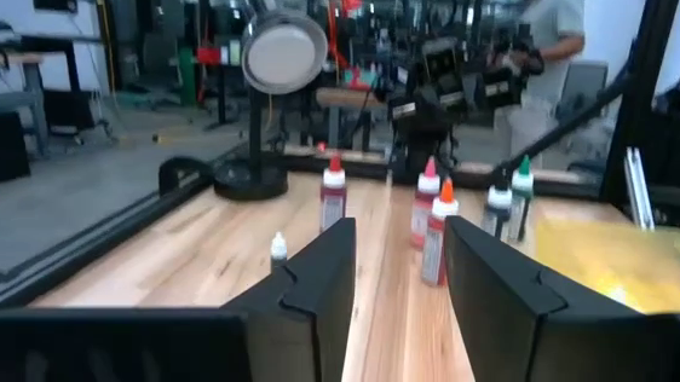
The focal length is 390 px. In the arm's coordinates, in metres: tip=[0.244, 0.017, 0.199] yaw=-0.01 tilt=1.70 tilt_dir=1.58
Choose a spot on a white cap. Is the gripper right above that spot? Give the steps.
White cap: pixel (280, 243)
Spot straight below the gripper: below the image
Offset right in the image ≈ -0.101 m
Offset up in the image ≈ 0.308 m
Image right, in the arm's axes = (cos(yaw), sin(yaw)) = (cos(-0.01), sin(-0.01)) = (1.000, -0.010)
Image up, in the arm's axes = (-sin(yaw), cos(yaw)) = (0.010, 1.000)
Move = offset right * image right + offset up * image up = -0.101 * (1.000, -0.010) + 0.308 * (0.010, 1.000) = (-0.098, 0.309) m
New position = tip + move = (0.244, 0.017) + (-0.098, 0.309) = (0.146, 0.326) m
Length of the move = sqrt((-0.098)^2 + 0.309^2) = 0.324 m
Lined up (within 0.02 m)? 0.324 >= 0.02, so no
